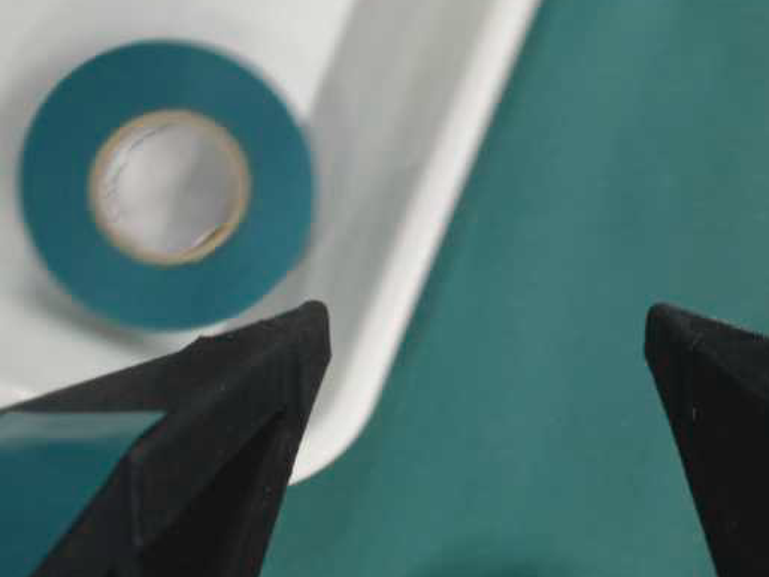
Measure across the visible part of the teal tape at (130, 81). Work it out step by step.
Physical size ≈ 7.1 cm
Edge pixels: (167, 42), (167, 328)
Size in the image = 328 - 42 = 286 px
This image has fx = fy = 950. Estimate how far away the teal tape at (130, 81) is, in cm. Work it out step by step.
Depth = focal length · physical size / size in the image = 950 · 7.1 / 286 = 23.6 cm
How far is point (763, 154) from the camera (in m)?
0.283
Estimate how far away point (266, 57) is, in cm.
25.6
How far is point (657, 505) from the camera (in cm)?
28.8
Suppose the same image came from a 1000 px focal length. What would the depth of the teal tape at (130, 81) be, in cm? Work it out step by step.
Depth = focal length · physical size / size in the image = 1000 · 7.1 / 286 = 24.8 cm
